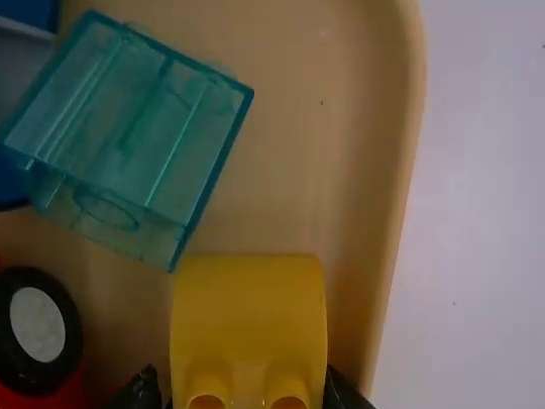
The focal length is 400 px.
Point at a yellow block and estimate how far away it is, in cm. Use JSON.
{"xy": [249, 314], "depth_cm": 7.8}
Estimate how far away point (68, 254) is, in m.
0.097
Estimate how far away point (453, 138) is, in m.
0.086
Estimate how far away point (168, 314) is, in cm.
10.1
